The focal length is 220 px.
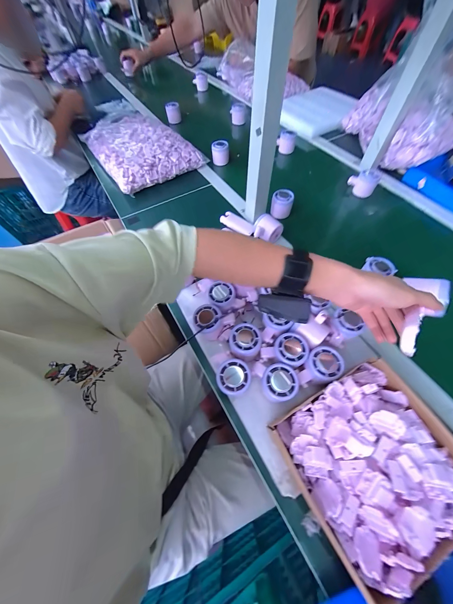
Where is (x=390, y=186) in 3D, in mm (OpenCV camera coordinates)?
(495, -348, 667)

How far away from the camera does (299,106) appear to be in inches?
36.04

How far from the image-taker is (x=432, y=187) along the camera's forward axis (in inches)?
25.29

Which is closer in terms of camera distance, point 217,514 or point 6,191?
point 217,514

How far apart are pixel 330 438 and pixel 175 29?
1.845m

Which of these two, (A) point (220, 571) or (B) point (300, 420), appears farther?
(A) point (220, 571)

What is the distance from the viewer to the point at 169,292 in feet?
0.946

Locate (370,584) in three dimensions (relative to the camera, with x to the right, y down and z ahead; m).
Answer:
(0.159, 0.311, 0.244)

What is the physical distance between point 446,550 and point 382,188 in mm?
783

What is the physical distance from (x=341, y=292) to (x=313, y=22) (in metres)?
1.494

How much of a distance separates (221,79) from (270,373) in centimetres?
146.0

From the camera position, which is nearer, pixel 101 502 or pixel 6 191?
pixel 101 502

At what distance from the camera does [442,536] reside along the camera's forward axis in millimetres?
254

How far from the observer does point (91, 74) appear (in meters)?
1.433

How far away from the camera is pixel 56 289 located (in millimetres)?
191

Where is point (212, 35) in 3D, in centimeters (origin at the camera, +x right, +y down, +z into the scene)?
(-7.3, -141.8, 117.9)

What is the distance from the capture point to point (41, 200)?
3.485 feet

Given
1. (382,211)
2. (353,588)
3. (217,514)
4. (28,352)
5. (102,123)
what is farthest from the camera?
(102,123)

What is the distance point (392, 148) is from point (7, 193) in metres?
2.019

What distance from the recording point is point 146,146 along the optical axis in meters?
0.725

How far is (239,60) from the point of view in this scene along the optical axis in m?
0.979

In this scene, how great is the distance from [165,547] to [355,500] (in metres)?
0.346

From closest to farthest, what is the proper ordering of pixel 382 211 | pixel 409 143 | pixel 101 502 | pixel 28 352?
1. pixel 28 352
2. pixel 101 502
3. pixel 409 143
4. pixel 382 211
